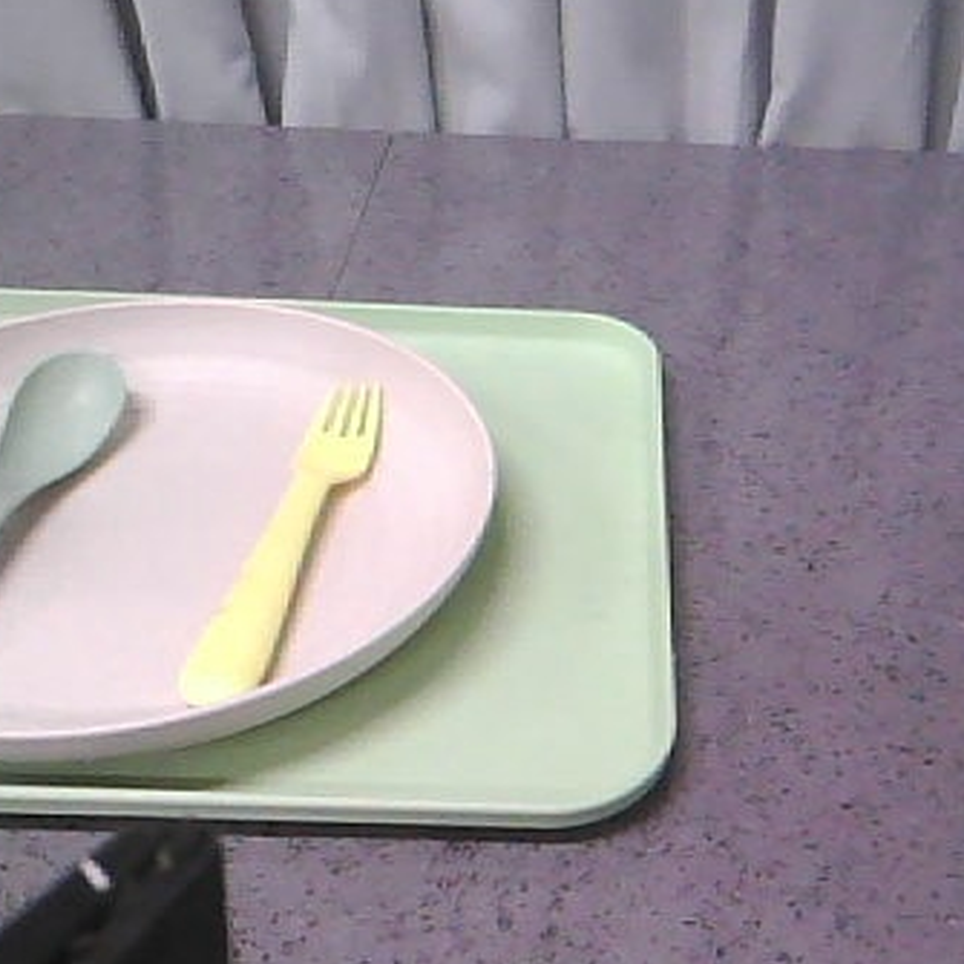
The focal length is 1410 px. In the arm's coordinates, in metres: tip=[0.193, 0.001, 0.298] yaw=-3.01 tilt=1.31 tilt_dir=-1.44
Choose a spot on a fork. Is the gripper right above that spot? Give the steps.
Fork: at (234, 654)
Spot straight below the gripper: below the picture
Error right in the picture ~ -0.111 m
Error up in the picture ~ 0.240 m
Picture right, in the arm's axes = (cos(yaw), sin(yaw)) = (cos(-3.01), sin(-3.01)) = (-0.991, -0.131)
Picture up, in the arm's axes = (-sin(yaw), cos(yaw)) = (0.131, -0.991)
Move = error right * picture right + error up * picture up = -0.111 * (-0.991, -0.131) + 0.240 * (0.131, -0.991) = (0.141, -0.223) m
Goal = tip + move = (0.193, 0.001) + (0.141, -0.223) = (0.334, -0.222) m
Distance to move = sqrt(0.141**2 + (-0.223)**2) = 0.264 m
Lined up (within 0.02 m)? 0.264 >= 0.02, so no
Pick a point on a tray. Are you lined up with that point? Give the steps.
Tray: at (528, 712)
Spot straight below the gripper: below the picture
Error right in the picture ~ -0.024 m
Error up in the picture ~ 0.219 m
Picture right, in the arm's axes = (cos(yaw), sin(yaw)) = (cos(-3.01), sin(-3.01)) = (-0.991, -0.131)
Picture up, in the arm's axes = (-sin(yaw), cos(yaw)) = (0.131, -0.991)
Move = error right * picture right + error up * picture up = -0.024 * (-0.991, -0.131) + 0.219 * (0.131, -0.991) = (0.052, -0.214) m
Goal = tip + move = (0.193, 0.001) + (0.052, -0.214) = (0.245, -0.213) m
Distance to move = sqrt(0.052**2 + (-0.214)**2) = 0.220 m
Lined up (within 0.02 m)? 0.220 >= 0.02, so no
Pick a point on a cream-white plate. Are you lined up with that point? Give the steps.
Cream-white plate: at (113, 574)
Spot straight below the gripper: below the picture
Error right in the picture ~ -0.155 m
Error up in the picture ~ 0.277 m
Picture right, in the arm's axes = (cos(yaw), sin(yaw)) = (cos(-3.01), sin(-3.01)) = (-0.991, -0.131)
Picture up, in the arm's axes = (-sin(yaw), cos(yaw)) = (0.131, -0.991)
Move = error right * picture right + error up * picture up = -0.155 * (-0.991, -0.131) + 0.277 * (0.131, -0.991) = (0.190, -0.254) m
Goal = tip + move = (0.193, 0.001) + (0.190, -0.254) = (0.383, -0.253) m
Distance to move = sqrt(0.190**2 + (-0.254)**2) = 0.317 m
Lined up (within 0.02 m)? 0.317 >= 0.02, so no
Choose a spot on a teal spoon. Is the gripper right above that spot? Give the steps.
Teal spoon: at (67, 404)
Spot straight below the gripper: below the picture
Error right in the picture ~ -0.193 m
Error up in the picture ~ 0.363 m
Picture right, in the arm's axes = (cos(yaw), sin(yaw)) = (cos(-3.01), sin(-3.01)) = (-0.991, -0.131)
Picture up, in the arm's axes = (-sin(yaw), cos(yaw)) = (0.131, -0.991)
Move = error right * picture right + error up * picture up = -0.193 * (-0.991, -0.131) + 0.363 * (0.131, -0.991) = (0.239, -0.334) m
Goal = tip + move = (0.193, 0.001) + (0.239, -0.334) = (0.432, -0.333) m
Distance to move = sqrt(0.239**2 + (-0.334)**2) = 0.411 m
Lined up (within 0.02 m)? 0.411 >= 0.02, so no
